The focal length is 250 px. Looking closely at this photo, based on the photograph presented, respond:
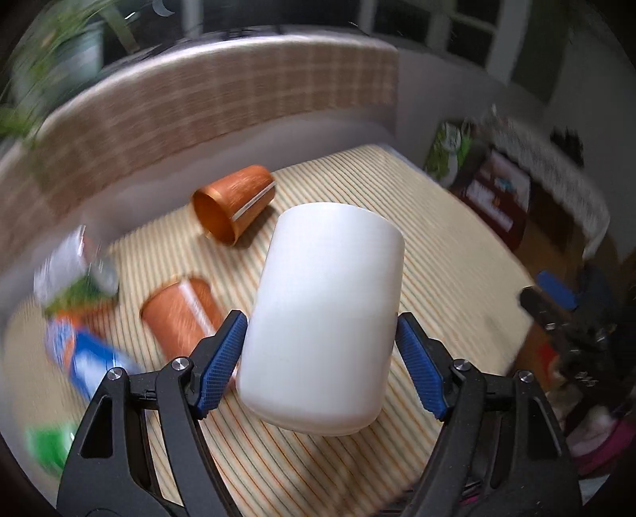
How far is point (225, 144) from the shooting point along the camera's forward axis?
1.021ft

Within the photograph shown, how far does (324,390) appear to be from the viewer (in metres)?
0.075

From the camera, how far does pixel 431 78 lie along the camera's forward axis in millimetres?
433

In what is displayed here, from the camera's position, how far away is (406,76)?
393 mm

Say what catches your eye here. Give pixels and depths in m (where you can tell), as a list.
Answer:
- blue-and-white package [87, 358]
- white cup [324, 313]: 0.084 m
- green label [75, 278]

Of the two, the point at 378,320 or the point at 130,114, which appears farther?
the point at 130,114

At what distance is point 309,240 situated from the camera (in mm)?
96

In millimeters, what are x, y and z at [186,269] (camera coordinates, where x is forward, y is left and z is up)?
(239, 144, -19)

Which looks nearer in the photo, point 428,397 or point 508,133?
point 428,397

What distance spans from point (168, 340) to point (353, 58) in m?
0.443

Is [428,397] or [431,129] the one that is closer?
[428,397]

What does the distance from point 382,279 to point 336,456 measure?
0.164 metres

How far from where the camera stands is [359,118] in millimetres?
425

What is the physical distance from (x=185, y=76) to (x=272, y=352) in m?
0.304

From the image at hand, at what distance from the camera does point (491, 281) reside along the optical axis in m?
0.264

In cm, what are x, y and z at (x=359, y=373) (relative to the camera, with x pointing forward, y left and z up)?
(8.1, -1.5, -4.4)

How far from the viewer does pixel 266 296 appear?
9.6cm

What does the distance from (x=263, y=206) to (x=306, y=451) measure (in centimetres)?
25.0
